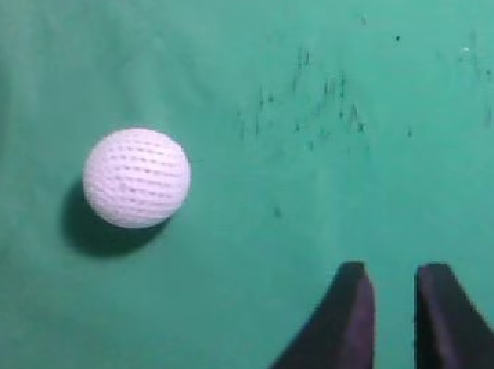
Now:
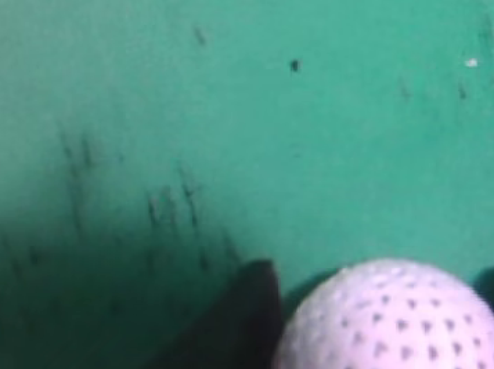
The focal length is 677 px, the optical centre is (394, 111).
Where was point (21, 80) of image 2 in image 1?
[289, 26]
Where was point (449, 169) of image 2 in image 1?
[450, 89]
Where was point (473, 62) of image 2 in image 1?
[467, 49]
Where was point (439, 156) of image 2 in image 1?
[447, 83]
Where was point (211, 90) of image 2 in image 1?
[362, 42]
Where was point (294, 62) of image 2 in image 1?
[397, 37]
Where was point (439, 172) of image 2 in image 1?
[446, 90]
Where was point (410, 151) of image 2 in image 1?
[436, 79]
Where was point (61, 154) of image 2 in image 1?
[296, 57]
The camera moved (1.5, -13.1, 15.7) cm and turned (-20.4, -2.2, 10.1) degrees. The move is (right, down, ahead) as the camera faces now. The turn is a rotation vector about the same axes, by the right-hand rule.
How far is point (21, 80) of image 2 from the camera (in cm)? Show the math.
Match in image 1: (289, 26)
Lens distortion: small
Without the rotation = (289, 26) rotated by (20.4, 2.2, -10.1) degrees = (268, -219)
Shift in y = -219 − 80 = -299 px
Pixels from centre = -219 − 111 = -330 px
Depth = (focal length × move down − pixels from centre × move ahead) / shift = (677 × (-13.1) − (-330) × 15.7) / (-299) = (-8868.7 − (-5181)) / (-299) = -3687.7 / (-299) = 12.3 cm
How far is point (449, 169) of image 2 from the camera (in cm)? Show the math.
Match in image 1: (450, 89)
Lens distortion: small
Without the rotation = (450, 89) rotated by (20.4, 2.2, -10.1) degrees = (454, -179)
Shift in y = -179 − 169 = -348 px
Pixels from centre = -179 − 111 = -290 px
Depth = (focal length × move down − pixels from centre × move ahead) / shift = (677 × (-13.1) − (-290) × 15.7) / (-348) = (-8868.7 − (-4553)) / (-348) = -4315.7 / (-348) = 12.4 cm
